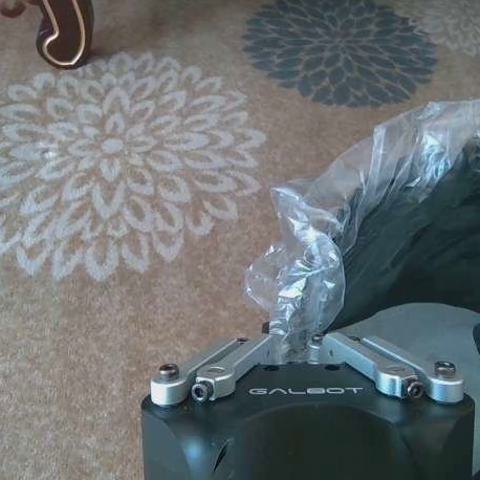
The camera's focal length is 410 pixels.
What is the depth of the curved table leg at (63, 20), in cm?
66.2
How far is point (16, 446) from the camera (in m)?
0.398
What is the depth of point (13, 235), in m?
0.521
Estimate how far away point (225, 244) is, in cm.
53.8
